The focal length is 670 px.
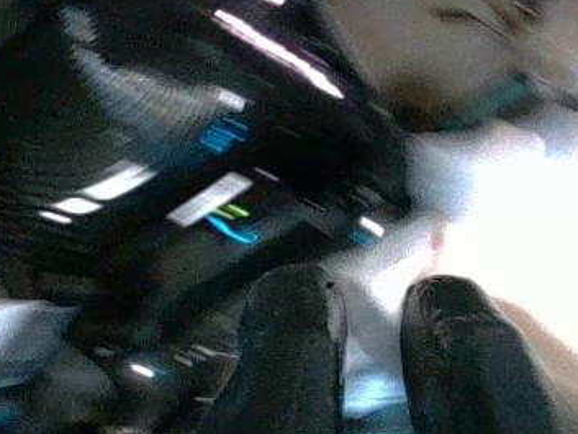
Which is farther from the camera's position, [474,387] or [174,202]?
[174,202]

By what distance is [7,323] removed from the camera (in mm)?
150

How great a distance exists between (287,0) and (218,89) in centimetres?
10.6

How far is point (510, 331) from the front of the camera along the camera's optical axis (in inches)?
3.04

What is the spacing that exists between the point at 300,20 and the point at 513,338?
594 millimetres

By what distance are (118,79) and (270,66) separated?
0.148m

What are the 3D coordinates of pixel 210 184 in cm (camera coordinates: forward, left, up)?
(67.4, 7.9, 3.3)

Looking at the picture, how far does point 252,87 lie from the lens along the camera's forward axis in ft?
2.096

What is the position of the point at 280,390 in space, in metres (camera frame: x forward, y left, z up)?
(0.067, 0.001, -0.018)

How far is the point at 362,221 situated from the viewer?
2.185 ft

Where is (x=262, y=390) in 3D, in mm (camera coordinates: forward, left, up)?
(67, 3, -18)

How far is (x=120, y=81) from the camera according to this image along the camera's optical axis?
0.648m

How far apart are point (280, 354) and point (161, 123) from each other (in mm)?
605

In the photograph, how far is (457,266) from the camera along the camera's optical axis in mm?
113

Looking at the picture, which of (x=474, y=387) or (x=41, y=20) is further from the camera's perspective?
(x=41, y=20)

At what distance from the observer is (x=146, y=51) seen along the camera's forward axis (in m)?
0.643

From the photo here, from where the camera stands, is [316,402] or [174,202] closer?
[316,402]

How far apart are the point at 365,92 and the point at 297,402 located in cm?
57.7

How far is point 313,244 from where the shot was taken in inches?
27.03

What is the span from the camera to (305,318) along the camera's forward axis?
0.078 meters

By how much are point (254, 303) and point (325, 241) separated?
0.597m
